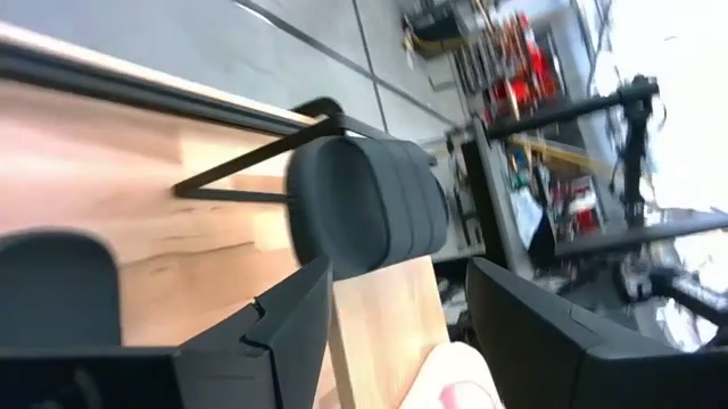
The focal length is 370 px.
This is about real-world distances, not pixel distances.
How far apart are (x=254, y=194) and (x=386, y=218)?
0.226 metres

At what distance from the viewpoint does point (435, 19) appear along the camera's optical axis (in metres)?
4.222

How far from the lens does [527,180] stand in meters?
1.167

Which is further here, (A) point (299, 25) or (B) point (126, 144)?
(A) point (299, 25)

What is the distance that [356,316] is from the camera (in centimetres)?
26.2

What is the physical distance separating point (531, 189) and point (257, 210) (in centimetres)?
97.6

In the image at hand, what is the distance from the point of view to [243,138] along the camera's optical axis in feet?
1.368

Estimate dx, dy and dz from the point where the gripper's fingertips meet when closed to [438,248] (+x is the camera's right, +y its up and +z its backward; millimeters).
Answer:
(43, -11, -165)

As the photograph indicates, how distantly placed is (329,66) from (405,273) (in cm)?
233.1

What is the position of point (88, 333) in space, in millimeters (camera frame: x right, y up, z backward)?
(-167, -75, -219)

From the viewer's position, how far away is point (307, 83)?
7.065 feet

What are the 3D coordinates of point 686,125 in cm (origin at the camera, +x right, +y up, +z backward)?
(302.5, 78.6, -345.2)

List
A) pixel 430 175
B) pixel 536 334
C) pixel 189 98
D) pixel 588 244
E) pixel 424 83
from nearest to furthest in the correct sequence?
pixel 536 334 < pixel 430 175 < pixel 189 98 < pixel 588 244 < pixel 424 83

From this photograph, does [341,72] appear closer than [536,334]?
No

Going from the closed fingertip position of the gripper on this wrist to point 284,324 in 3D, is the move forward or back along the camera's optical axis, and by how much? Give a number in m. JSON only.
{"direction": "back", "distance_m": 0.045}

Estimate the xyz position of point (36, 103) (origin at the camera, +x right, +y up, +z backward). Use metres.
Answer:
(-0.228, 0.072, -0.252)

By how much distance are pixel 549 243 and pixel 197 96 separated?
1034 millimetres

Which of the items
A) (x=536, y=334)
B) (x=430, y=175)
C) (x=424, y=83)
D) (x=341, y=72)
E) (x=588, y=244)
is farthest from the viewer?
(x=424, y=83)

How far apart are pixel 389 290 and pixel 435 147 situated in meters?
0.908

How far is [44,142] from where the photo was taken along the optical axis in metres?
0.250

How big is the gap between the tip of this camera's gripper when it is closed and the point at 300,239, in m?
0.116

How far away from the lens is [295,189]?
0.218 m

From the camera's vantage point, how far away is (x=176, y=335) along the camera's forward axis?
0.296m

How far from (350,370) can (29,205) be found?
234 millimetres

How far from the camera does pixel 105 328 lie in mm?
226

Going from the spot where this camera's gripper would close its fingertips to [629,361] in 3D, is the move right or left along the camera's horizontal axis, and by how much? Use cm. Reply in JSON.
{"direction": "right", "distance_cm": 2.5}

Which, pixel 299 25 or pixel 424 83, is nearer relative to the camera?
pixel 299 25
